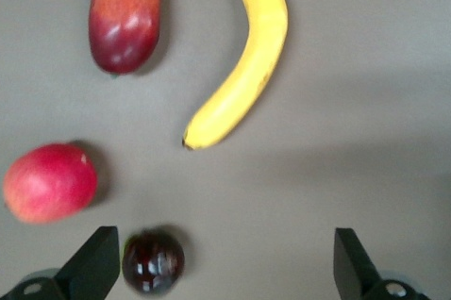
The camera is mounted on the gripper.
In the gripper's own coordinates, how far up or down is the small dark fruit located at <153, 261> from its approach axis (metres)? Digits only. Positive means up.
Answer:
-0.10
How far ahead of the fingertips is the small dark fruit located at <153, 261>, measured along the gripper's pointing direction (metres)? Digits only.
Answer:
0.17
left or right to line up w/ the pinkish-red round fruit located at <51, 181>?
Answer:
left
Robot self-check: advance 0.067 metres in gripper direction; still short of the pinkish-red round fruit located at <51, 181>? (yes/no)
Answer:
Yes
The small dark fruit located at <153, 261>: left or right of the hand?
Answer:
left
